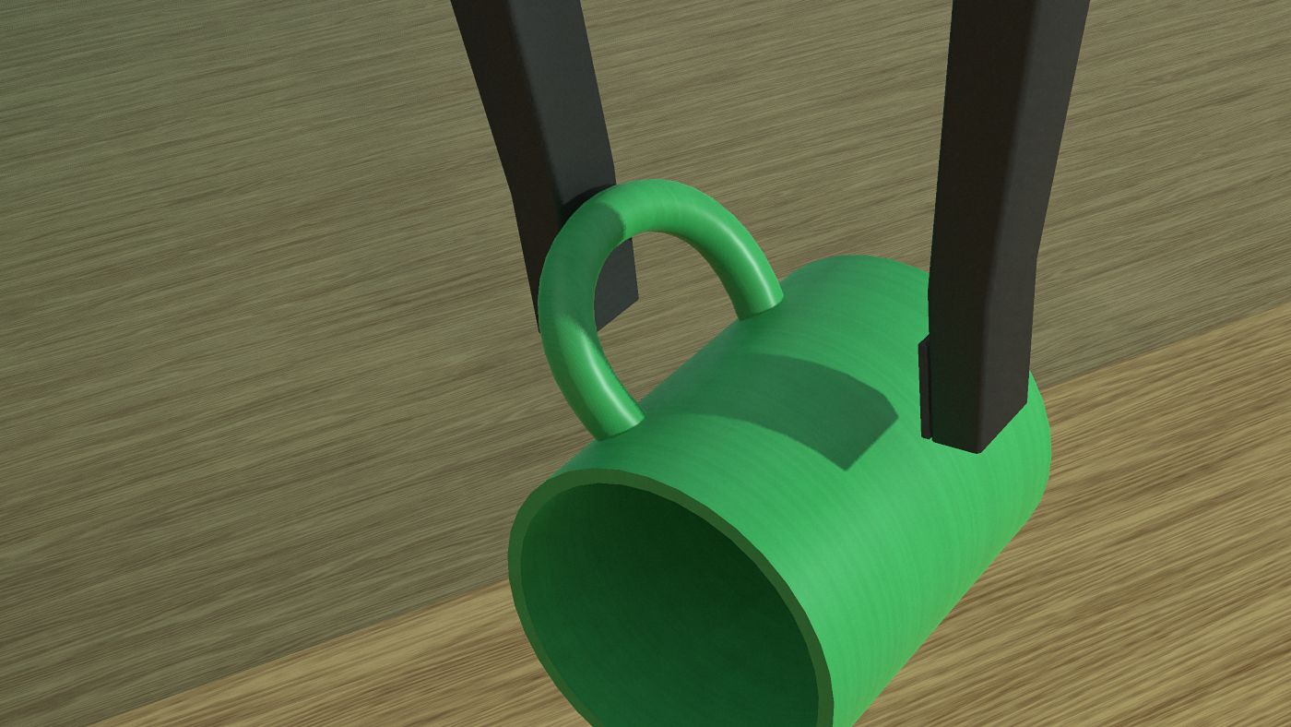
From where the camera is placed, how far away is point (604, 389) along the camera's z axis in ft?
1.202

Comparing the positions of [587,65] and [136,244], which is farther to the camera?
[136,244]

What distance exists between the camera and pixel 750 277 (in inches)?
15.74

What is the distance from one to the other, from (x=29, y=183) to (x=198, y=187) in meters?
0.257

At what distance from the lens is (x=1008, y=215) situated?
0.325 metres

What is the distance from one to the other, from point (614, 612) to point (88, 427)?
1.982 m

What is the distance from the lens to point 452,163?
2938mm

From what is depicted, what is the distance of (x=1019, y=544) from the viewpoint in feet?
2.766

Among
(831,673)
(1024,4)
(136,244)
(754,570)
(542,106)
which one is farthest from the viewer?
(136,244)

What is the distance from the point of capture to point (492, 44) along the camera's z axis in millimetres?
369

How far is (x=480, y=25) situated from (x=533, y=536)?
0.093 m

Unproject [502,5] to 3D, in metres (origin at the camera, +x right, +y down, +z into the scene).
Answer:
(-0.025, -0.062, 0.363)

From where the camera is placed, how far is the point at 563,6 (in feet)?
1.230

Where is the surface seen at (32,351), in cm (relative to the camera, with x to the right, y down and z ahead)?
(-72.6, -1.5, 247.3)

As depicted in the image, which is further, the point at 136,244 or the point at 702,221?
the point at 136,244

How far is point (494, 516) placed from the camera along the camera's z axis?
207.5 cm

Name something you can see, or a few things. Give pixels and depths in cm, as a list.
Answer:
- mug (768, 474): 35.5 cm

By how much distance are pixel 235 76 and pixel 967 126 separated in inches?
123.05
